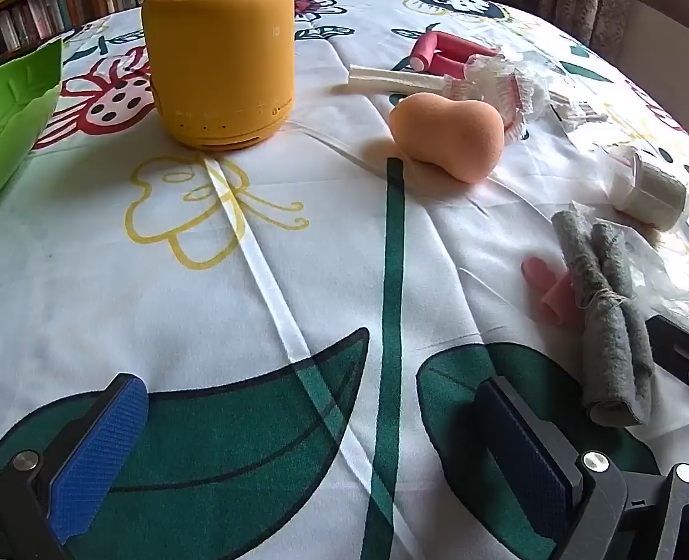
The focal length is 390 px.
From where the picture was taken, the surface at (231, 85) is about 6 in away.
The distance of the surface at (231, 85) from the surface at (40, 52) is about 9 in.
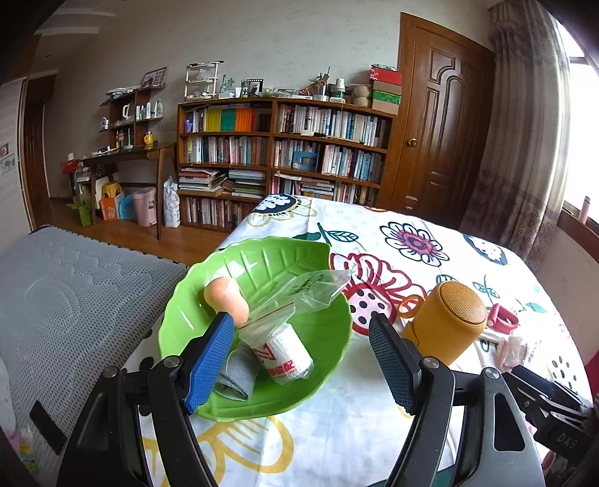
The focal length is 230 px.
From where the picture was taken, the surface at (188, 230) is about 71 in away.
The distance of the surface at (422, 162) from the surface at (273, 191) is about 47 in.
